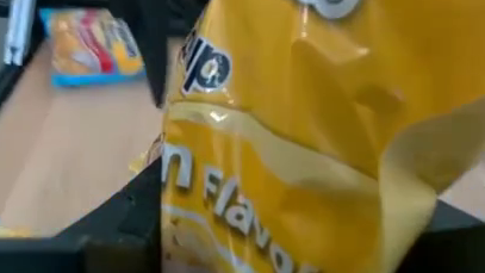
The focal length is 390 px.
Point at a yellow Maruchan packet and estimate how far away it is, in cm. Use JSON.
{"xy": [368, 62], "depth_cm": 5.5}
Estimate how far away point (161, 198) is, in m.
0.07
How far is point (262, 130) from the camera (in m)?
0.06
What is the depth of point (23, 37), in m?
0.47
